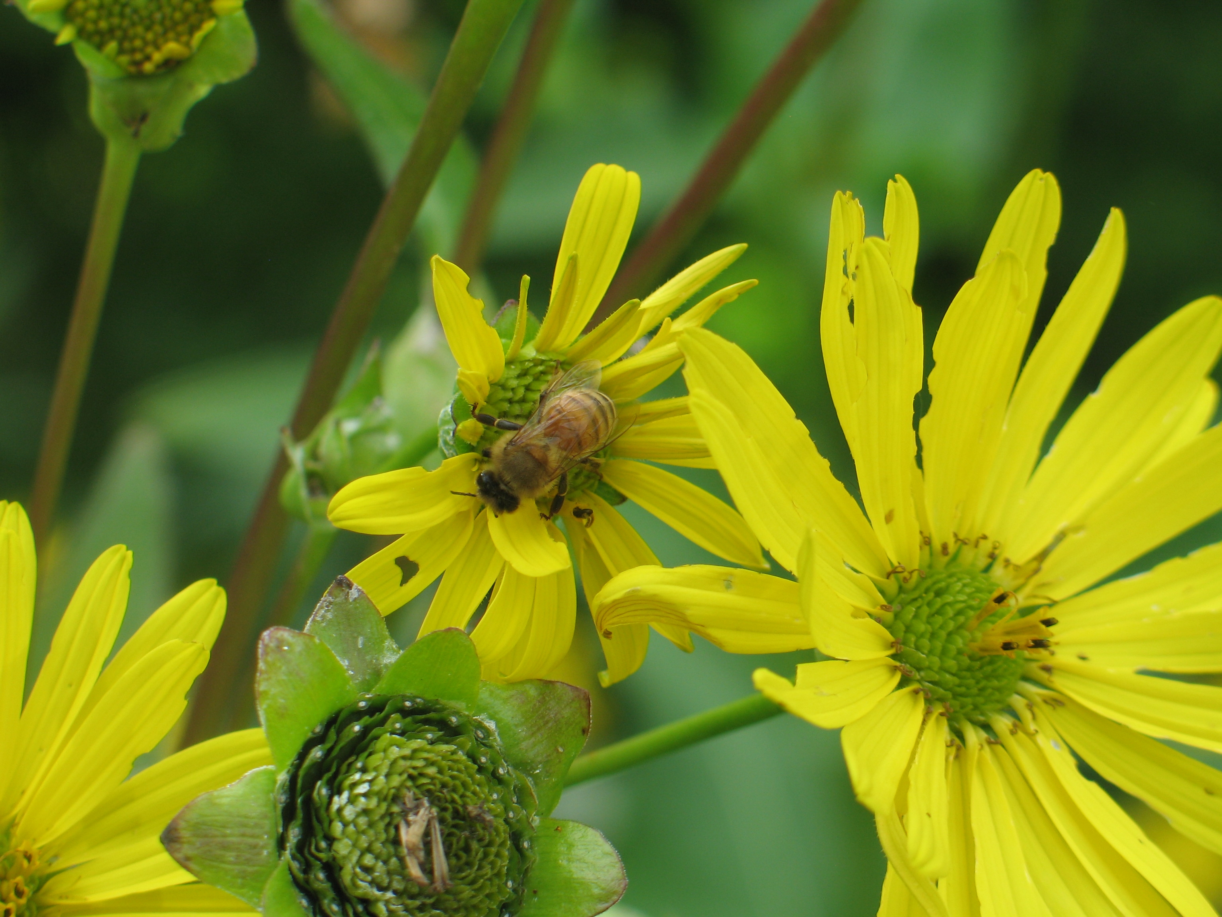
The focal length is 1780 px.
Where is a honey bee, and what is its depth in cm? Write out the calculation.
Pixel: (547, 443)
Opposite edges: (490, 509), (601, 368)
Apparent size = sqrt((601 - 490)^2 + (509 - 368)^2) = 179 px
Actual size ≈ 1.5 cm
Distance from the camera = focal length * actual size / apparent size = 1780 * 1.5 / 179 = 14.9 cm
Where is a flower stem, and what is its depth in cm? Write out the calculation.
Pixel: (81, 328)
Opposite edges: (37, 541), (125, 137)
Apparent size = sqrt((125 - 37)^2 + (541 - 137)^2) = 413 px
Actual size ≈ 3.6 cm
Distance from the camera = focal length * actual size / apparent size = 1780 * 3.6 / 413 = 15.5 cm
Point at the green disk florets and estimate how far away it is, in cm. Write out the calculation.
Pixel: (950, 641)
Opposite edges: (923, 577), (986, 718)
Apparent size = sqrt((986 - 923)^2 + (718 - 577)^2) = 154 px
Actual size ≈ 1.4 cm
Distance from the camera = focal length * actual size / apparent size = 1780 * 1.4 / 154 = 16.2 cm
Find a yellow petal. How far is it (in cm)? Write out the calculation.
Pixel: (1051, 373)
Opposite edges: (983, 529), (1122, 214)
Apparent size = sqrt((1122 - 983)^2 + (529 - 214)^2) = 344 px
Actual size ≈ 3.0 cm
Distance from the camera = focal length * actual size / apparent size = 1780 * 3.0 / 344 = 15.5 cm
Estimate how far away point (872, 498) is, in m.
0.150
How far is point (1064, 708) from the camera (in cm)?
16.3
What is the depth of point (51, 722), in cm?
13.9
